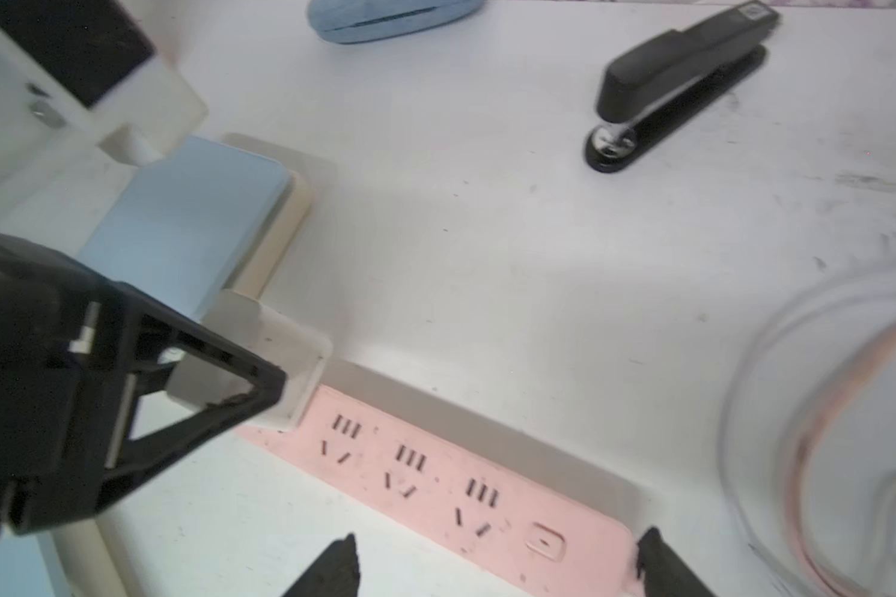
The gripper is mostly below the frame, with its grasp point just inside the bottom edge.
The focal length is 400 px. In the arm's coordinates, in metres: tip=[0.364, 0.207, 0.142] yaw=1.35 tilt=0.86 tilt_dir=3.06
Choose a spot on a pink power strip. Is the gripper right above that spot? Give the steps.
Pink power strip: pixel (546, 543)
Going straight down, the gripper lands at: (529, 537)
Gap right in the picture ≈ 0.008 m
Gap up in the picture ≈ -0.002 m
Picture right, in the arm's axes = (cos(yaw), sin(yaw)) = (cos(1.35), sin(1.35)) = (0.219, 0.976)
Picture up, in the arm's axes = (-sin(yaw), cos(yaw)) = (-0.976, 0.219)
Move = gap right × picture right + gap up × picture up = 0.008 × (0.219, 0.976) + (-0.002) × (-0.976, 0.219) = (0.004, 0.007) m
New position = tip + move = (0.364, 0.207) + (0.004, 0.007) = (0.368, 0.214) m
Length of the move = √(0.004² + 0.007²) = 0.008 m
Lined up (within 0.02 m)? 0.008 < 0.02, so yes
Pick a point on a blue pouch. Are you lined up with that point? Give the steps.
Blue pouch: pixel (366, 8)
Going straight down, the gripper lands at: (529, 537)
Gap right in the picture ≈ -0.129 m
Gap up in the picture ≈ 0.382 m
Picture right, in the arm's axes = (cos(yaw), sin(yaw)) = (cos(1.35), sin(1.35)) = (0.219, 0.976)
Picture up, in the arm's axes = (-sin(yaw), cos(yaw)) = (-0.976, 0.219)
Move = gap right × picture right + gap up × picture up = -0.129 × (0.219, 0.976) + 0.382 × (-0.976, 0.219) = (-0.401, -0.042) m
New position = tip + move = (0.364, 0.207) + (-0.401, -0.042) = (-0.037, 0.165) m
Length of the move = √((-0.401)² + (-0.042)²) = 0.403 m
Lined up (within 0.02 m)? 0.403 ≥ 0.02, so no
